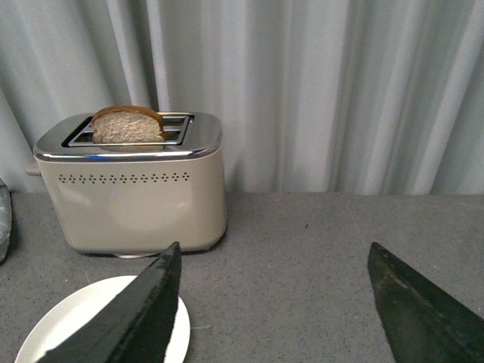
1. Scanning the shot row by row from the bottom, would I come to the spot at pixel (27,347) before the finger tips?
yes
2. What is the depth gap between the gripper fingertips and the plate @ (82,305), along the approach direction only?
19.7 centimetres
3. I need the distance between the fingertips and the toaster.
36.8 centimetres
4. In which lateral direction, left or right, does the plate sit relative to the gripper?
left
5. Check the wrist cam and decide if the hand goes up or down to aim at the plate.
down
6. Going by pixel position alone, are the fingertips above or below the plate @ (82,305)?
above
